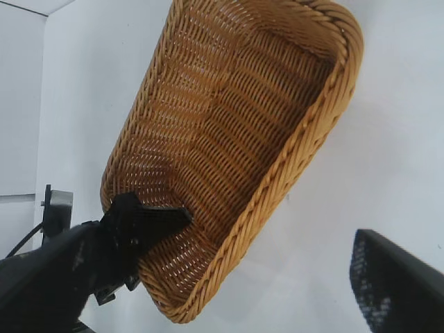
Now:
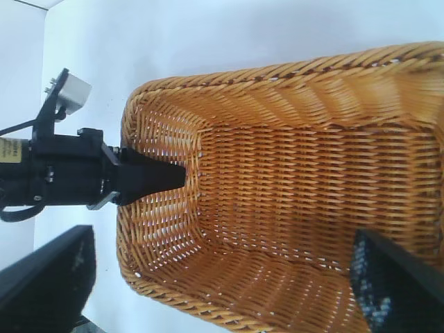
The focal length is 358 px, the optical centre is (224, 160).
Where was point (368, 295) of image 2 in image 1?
on the gripper
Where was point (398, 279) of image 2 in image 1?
on the gripper
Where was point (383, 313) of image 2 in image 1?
on the gripper
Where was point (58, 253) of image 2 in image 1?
on the gripper
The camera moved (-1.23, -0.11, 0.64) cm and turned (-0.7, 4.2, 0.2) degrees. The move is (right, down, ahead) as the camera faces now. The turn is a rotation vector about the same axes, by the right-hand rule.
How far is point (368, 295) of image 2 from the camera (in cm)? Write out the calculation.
Same point in image 1: it moves with the camera, so can't triangulate
Depth by eye ≈ 11.2 cm
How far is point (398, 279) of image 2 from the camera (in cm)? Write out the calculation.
Same point in image 1: it moves with the camera, so can't triangulate
Depth by eye ≈ 9.6 cm
